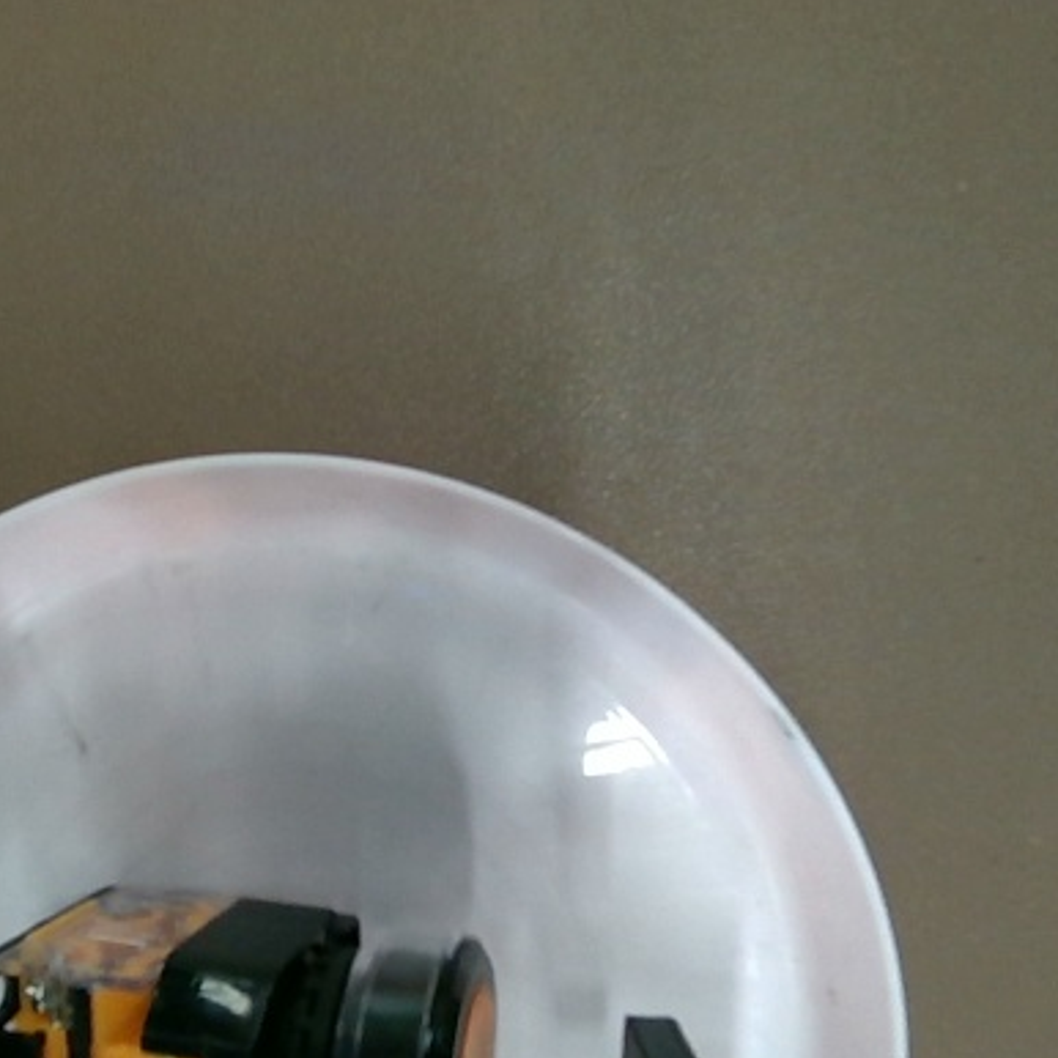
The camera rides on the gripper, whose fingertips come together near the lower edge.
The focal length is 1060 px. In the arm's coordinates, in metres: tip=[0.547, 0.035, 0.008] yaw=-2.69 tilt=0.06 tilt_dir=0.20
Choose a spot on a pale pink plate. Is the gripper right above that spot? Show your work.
Pale pink plate: pixel (305, 681)
Going straight down, the gripper lands at: (320, 1043)
Gap right in the picture ≈ -0.003 m
Gap up in the picture ≈ 0.056 m
Picture right, in the arm's axes = (cos(yaw), sin(yaw)) = (cos(-2.69), sin(-2.69)) = (-0.900, -0.436)
Picture up, in the arm's axes = (-sin(yaw), cos(yaw)) = (0.436, -0.900)
Move = gap right × picture right + gap up × picture up = -0.003 × (-0.900, -0.436) + 0.056 × (0.436, -0.900) = (0.027, -0.049) m
Goal = tip + move = (0.547, 0.035) + (0.027, -0.049) = (0.574, -0.014) m
Length of the move = √(0.027² + (-0.049)²) = 0.056 m
Lined up (within 0.02 m)? 0.056 ≥ 0.02, so no
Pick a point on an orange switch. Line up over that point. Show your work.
Orange switch: pixel (248, 1051)
Going straight down, the gripper lands at: (320, 1043)
Gap right in the picture ≈ -0.006 m
Gap up in the picture ≈ 0.013 m
Picture right, in the arm's axes = (cos(yaw), sin(yaw)) = (cos(-2.69), sin(-2.69)) = (-0.900, -0.436)
Picture up, in the arm's axes = (-sin(yaw), cos(yaw)) = (0.436, -0.900)
Move = gap right × picture right + gap up × picture up = -0.006 × (-0.900, -0.436) + 0.013 × (0.436, -0.900) = (0.011, -0.009) m
Goal = tip + move = (0.547, 0.035) + (0.011, -0.009) = (0.558, 0.026) m
Length of the move = √(0.011² + (-0.009)²) = 0.014 m
Lined up before moving (within 0.02 m)? 0.014 < 0.02, so yes
